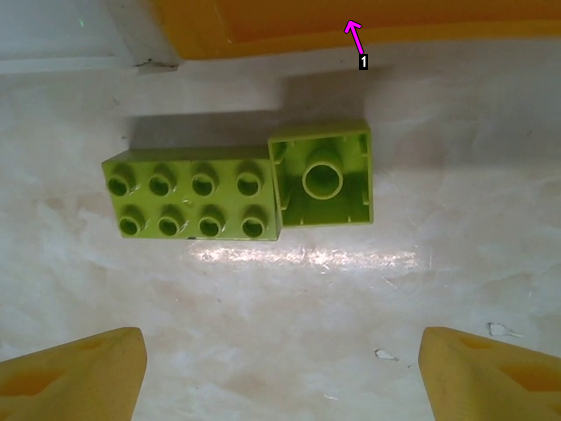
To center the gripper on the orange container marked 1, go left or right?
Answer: right
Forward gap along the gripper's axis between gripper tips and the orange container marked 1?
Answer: 2.3 cm
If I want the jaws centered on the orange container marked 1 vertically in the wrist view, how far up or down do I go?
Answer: up by 7.8 cm
